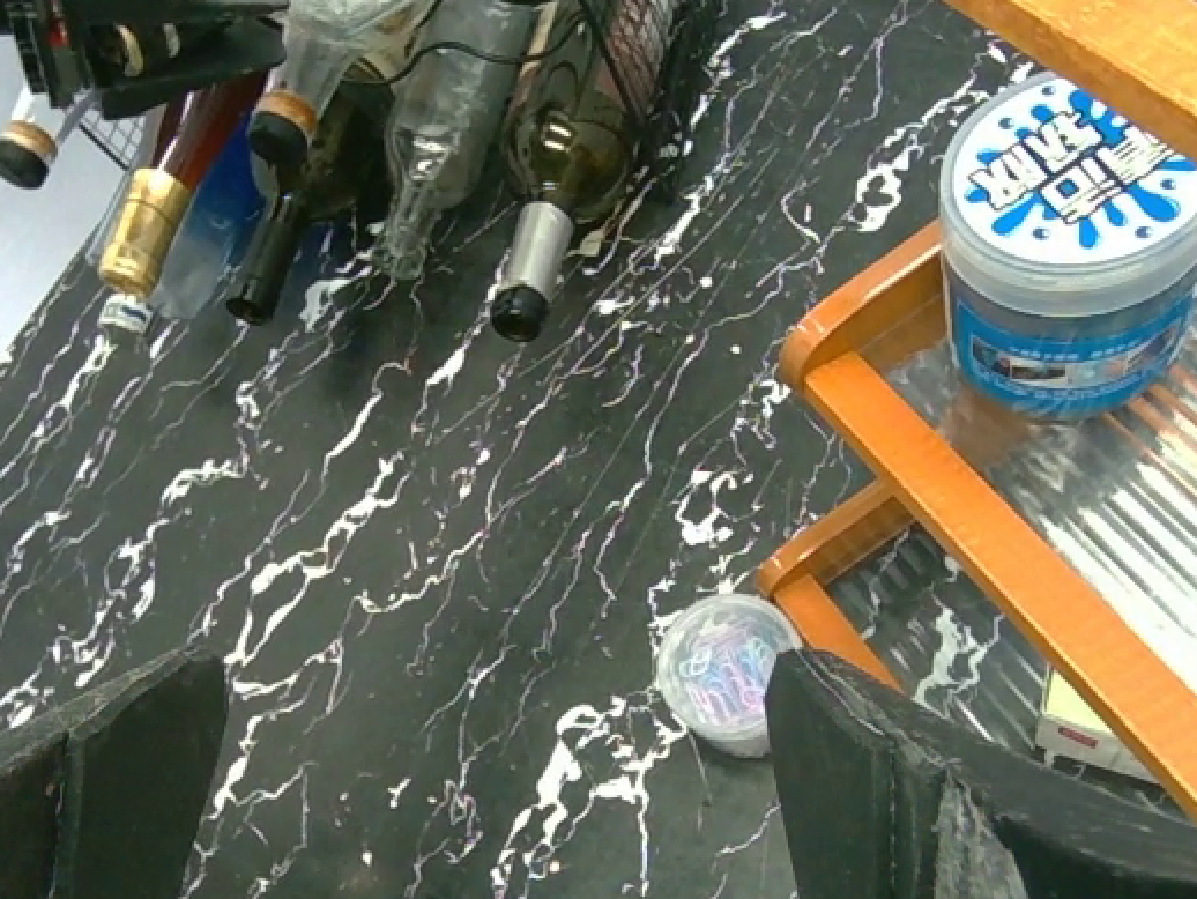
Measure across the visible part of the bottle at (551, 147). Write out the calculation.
Actual size ≈ 6.8 cm
Edges: (509, 134), (630, 172)
Size in the image = √((630 - 509)² + (172 - 134)²) = 127 px
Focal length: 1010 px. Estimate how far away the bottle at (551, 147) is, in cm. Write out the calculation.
Depth = focal length × actual size / size in the image = 1010 × 6.8 / 127 = 54.1 cm
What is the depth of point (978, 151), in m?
0.252
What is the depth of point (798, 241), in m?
0.532
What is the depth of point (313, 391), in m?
0.624
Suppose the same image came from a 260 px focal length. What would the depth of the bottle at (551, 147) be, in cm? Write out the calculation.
Depth = focal length × actual size / size in the image = 260 × 6.8 / 127 = 13.9 cm
